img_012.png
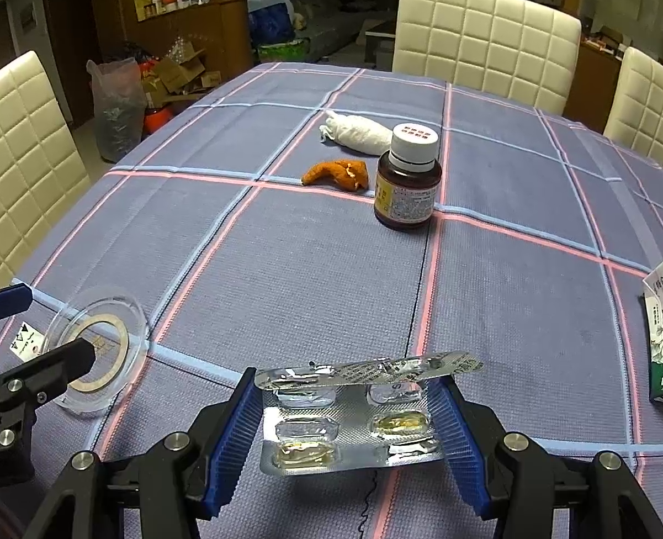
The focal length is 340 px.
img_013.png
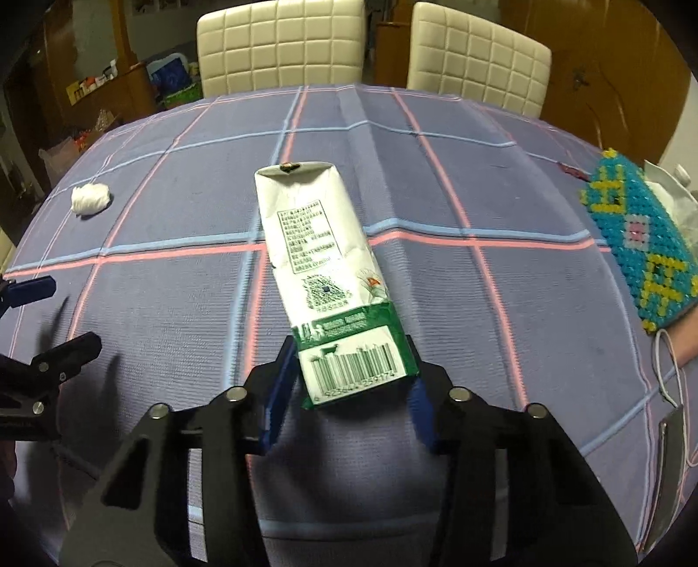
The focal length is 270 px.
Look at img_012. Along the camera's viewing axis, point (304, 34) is 258.0 cm out.
